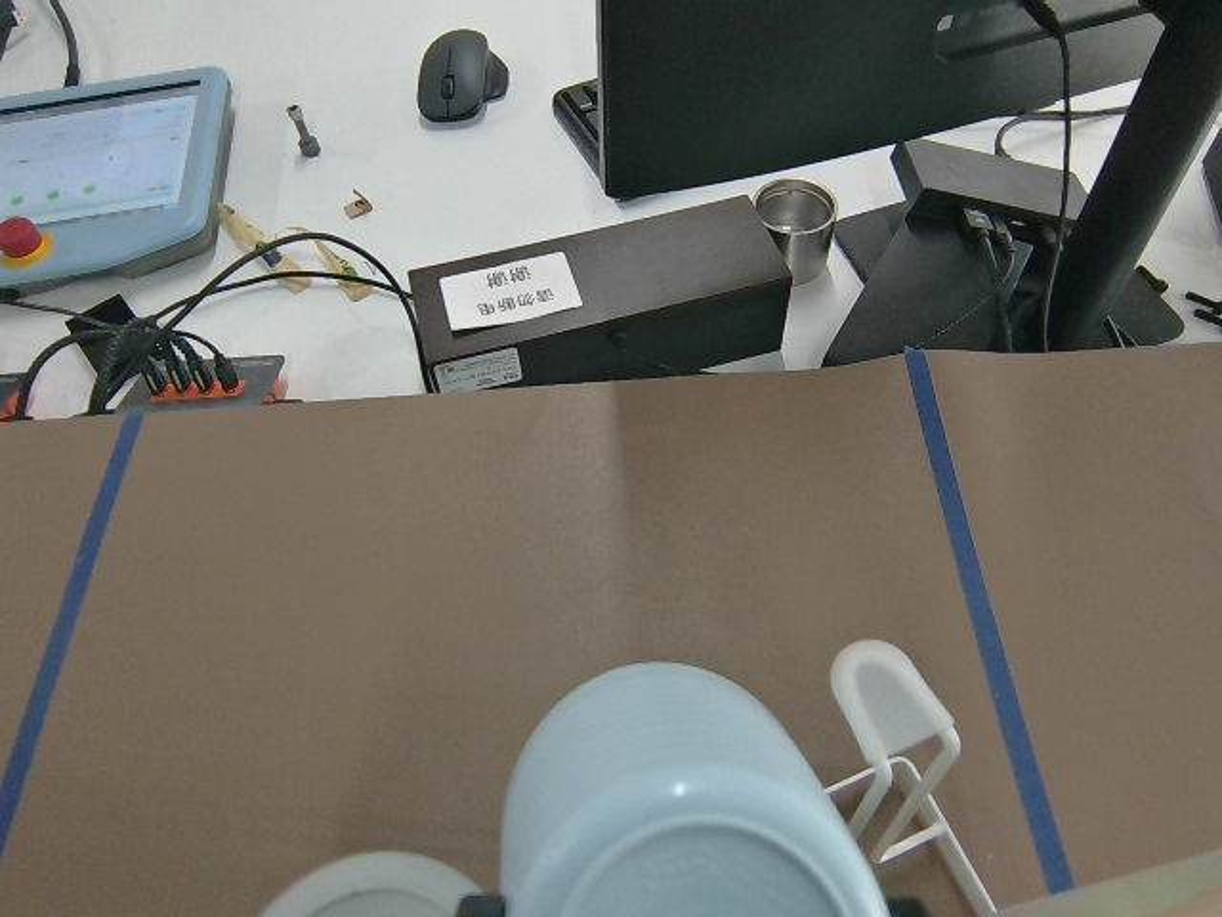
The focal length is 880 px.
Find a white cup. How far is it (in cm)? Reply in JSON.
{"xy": [663, 797], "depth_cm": 17.8}
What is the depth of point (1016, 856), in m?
0.320
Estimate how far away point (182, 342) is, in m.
0.534
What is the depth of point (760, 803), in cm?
18.0
